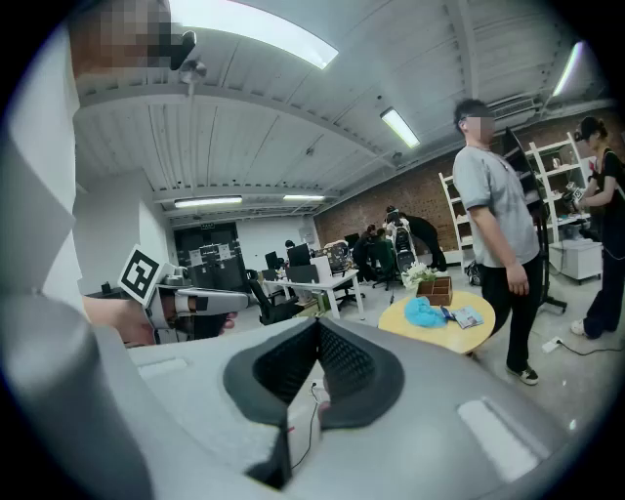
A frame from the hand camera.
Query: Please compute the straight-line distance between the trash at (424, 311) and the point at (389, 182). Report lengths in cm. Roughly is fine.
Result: The Euclidean distance from the trash at (424, 311) to the point at (389, 182) measures 398 cm.
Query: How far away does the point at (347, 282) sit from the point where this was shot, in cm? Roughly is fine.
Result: In this image, the depth of the point at (347, 282) is roughly 254 cm.
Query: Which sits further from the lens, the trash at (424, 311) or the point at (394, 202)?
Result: In terms of distance to the camera, between the point at (394, 202) and the trash at (424, 311) the larger belongs to the point at (394, 202).
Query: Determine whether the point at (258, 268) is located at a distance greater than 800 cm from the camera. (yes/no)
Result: No.
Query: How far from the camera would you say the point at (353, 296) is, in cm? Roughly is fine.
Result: The point at (353, 296) appears at a camera distance of 271 cm.
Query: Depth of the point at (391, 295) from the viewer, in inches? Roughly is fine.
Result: The depth of the point at (391, 295) is 99 in.
